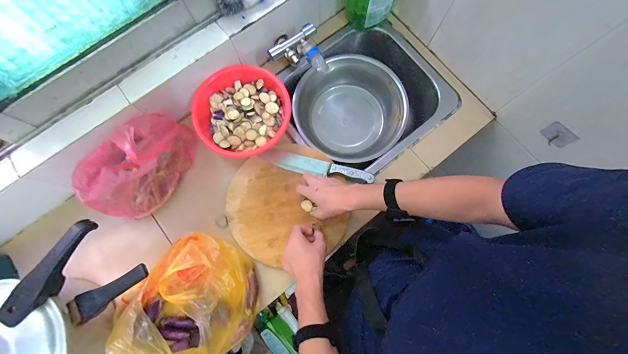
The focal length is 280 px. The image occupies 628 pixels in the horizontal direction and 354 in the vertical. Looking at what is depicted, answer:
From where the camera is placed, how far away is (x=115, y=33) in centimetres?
54.2

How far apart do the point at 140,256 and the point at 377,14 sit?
2.852 feet

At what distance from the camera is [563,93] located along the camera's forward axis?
0.558 metres

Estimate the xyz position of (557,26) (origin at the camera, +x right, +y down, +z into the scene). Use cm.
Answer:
(44.5, -27.4, 51.4)

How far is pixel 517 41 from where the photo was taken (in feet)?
1.929

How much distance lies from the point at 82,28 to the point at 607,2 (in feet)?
2.806

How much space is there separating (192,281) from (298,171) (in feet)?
1.129

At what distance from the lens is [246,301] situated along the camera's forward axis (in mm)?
591

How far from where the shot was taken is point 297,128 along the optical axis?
76.1 cm

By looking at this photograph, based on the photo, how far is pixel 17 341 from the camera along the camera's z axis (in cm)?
46.8

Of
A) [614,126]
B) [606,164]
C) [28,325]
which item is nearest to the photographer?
[28,325]

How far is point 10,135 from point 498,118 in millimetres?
1067

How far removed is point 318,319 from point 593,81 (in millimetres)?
638

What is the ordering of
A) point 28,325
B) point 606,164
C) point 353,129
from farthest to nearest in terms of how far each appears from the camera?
point 353,129, point 606,164, point 28,325

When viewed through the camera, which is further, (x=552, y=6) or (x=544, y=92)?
(x=544, y=92)

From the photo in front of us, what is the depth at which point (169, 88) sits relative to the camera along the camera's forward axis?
65.0 cm

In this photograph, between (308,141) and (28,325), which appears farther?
(308,141)

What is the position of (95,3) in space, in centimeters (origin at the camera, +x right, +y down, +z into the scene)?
(-37.3, -29.7, 48.2)

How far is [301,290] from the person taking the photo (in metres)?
0.501

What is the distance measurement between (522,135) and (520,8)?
298mm

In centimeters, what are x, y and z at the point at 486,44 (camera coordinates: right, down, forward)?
(39.2, -30.0, 64.1)

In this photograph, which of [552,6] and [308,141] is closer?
[552,6]

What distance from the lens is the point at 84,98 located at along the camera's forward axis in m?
0.581
